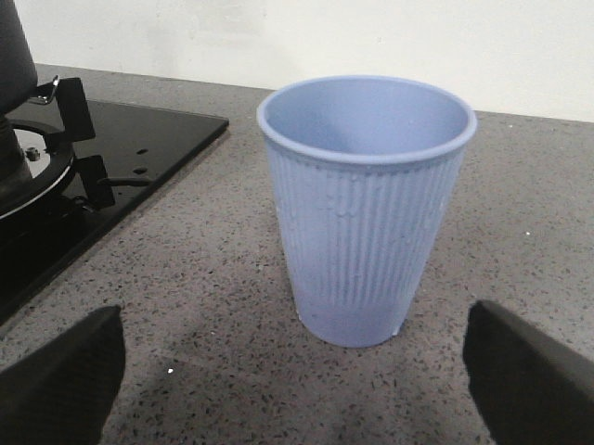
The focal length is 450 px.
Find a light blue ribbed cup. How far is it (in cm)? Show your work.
Location: (366, 148)
Opposite edges: (297, 308), (382, 77)
Apparent size = sqrt((382 - 297)^2 + (308 - 77)^2) = 246 px
Physical size ≈ 11.6 cm
Distance from the camera = focal length * physical size / apparent size = 450 * 11.6 / 246 = 21.2 cm
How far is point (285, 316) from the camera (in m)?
0.231
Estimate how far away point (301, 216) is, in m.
0.170
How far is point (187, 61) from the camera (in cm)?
52.7
